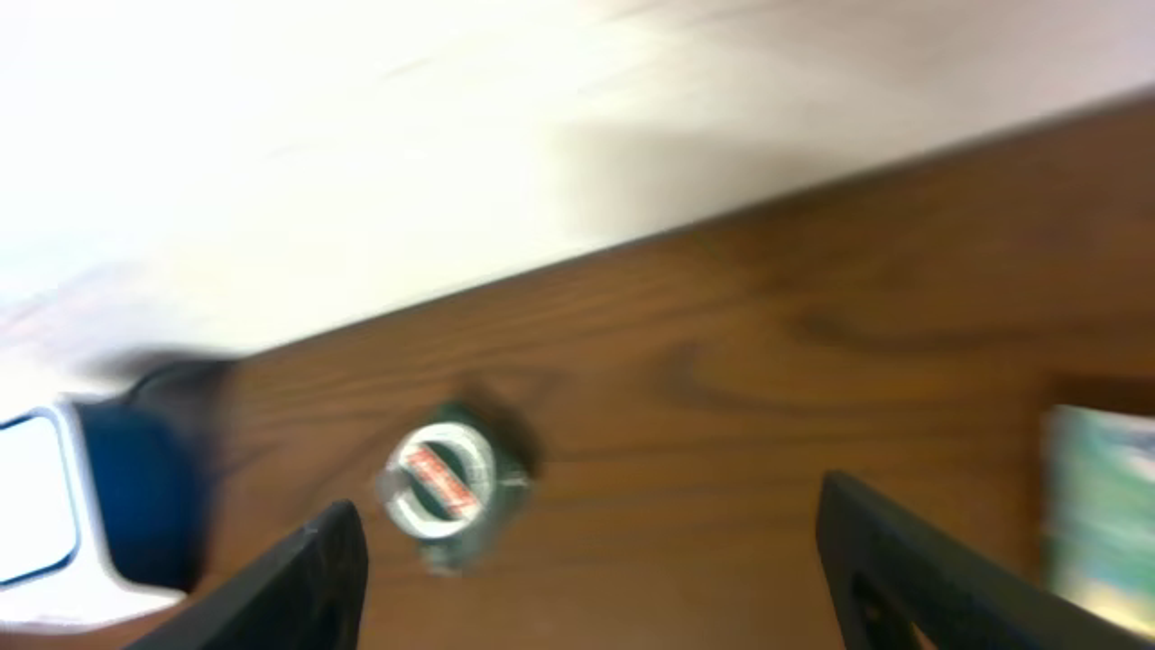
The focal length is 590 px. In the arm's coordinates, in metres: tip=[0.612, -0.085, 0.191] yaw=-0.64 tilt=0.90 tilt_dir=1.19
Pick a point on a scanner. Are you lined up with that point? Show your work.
Scanner: at (56, 524)
Where the gripper would land, going straight down: (704, 572)
Offset right in the image ≈ -0.317 m
Offset up in the image ≈ 0.020 m
Image right, in the arm's axes = (cos(yaw), sin(yaw)) = (cos(-0.64), sin(-0.64)) = (0.802, -0.597)
Image up, in the arm's axes = (-sin(yaw), cos(yaw)) = (0.597, 0.802)
Move = offset right * image right + offset up * image up = -0.317 * (0.802, -0.597) + 0.020 * (0.597, 0.802) = (-0.242, 0.205) m
Goal = tip + move = (0.612, -0.085) + (-0.242, 0.205) = (0.370, 0.120) m
Length of the move = sqrt((-0.242)^2 + 0.205^2) = 0.317 m
Lined up (within 0.02 m)? 0.317 >= 0.02, so no
